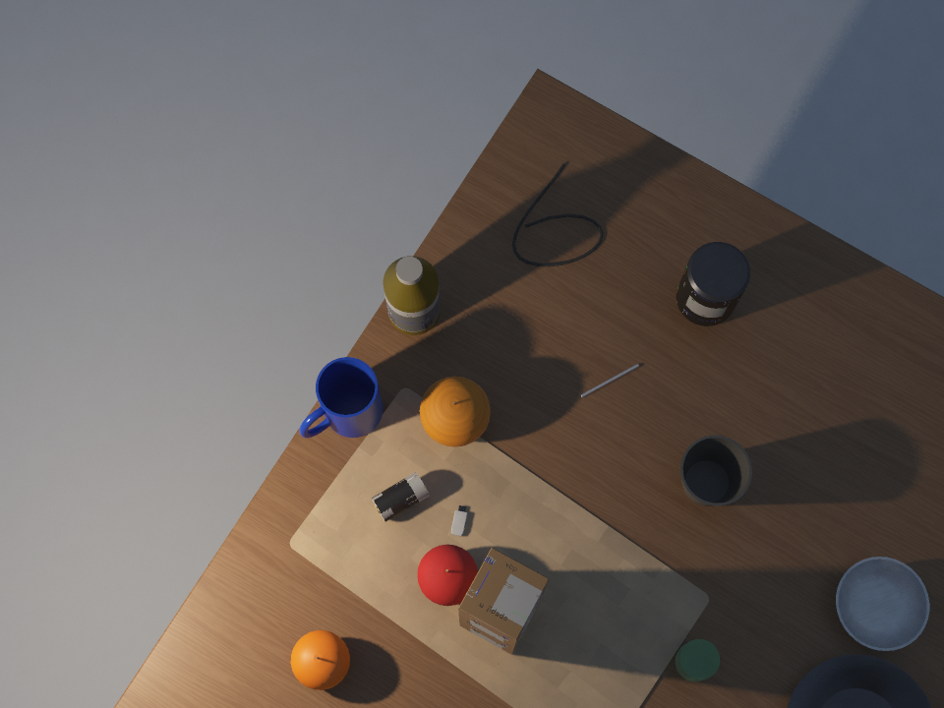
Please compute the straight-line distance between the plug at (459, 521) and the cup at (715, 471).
0.31 m

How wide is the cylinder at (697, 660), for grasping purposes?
0.05 m

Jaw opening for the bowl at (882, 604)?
0.11 m

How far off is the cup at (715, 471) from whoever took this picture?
1.85 m

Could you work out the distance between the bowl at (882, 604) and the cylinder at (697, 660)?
0.24 m

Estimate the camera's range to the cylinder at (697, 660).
1.75 m

